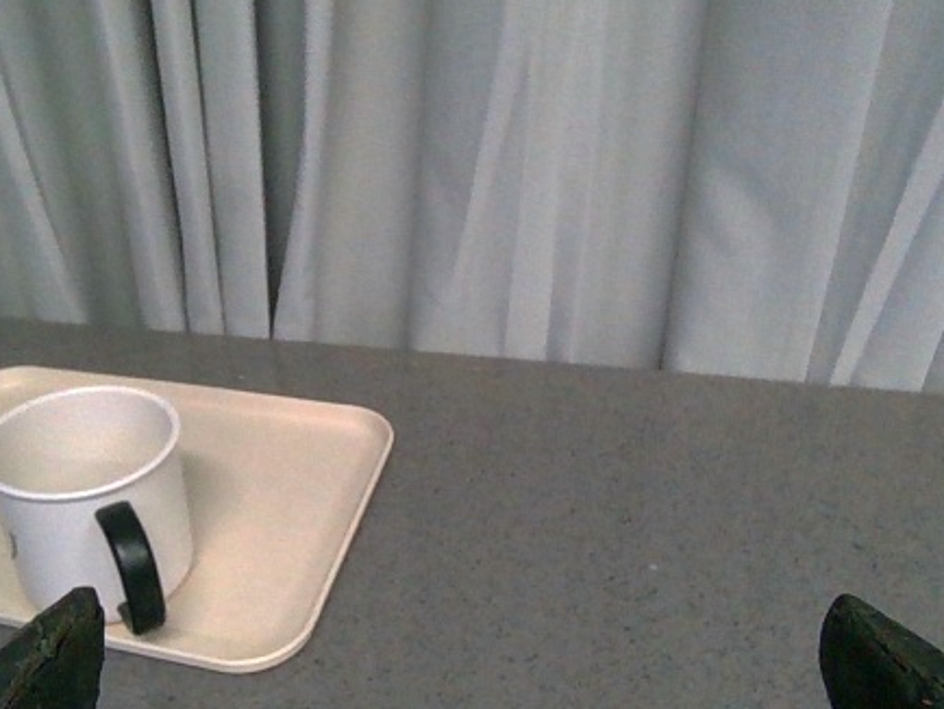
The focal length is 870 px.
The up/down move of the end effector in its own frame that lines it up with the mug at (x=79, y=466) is 18 cm down.
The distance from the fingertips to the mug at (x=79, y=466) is 40 cm.
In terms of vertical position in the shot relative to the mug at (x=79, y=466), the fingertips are further down.
